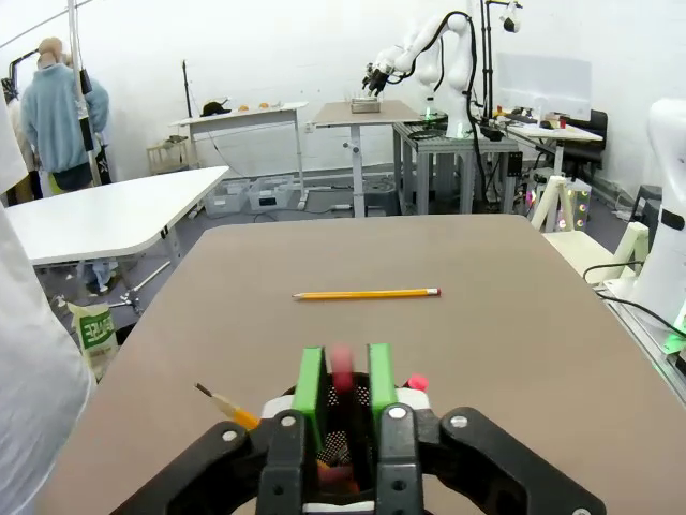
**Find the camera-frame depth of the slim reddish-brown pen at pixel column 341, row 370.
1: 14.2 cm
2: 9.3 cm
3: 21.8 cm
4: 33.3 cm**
1

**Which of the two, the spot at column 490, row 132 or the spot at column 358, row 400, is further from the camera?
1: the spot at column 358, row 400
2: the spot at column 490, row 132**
2

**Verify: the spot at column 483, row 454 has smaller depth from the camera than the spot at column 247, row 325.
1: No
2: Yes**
2

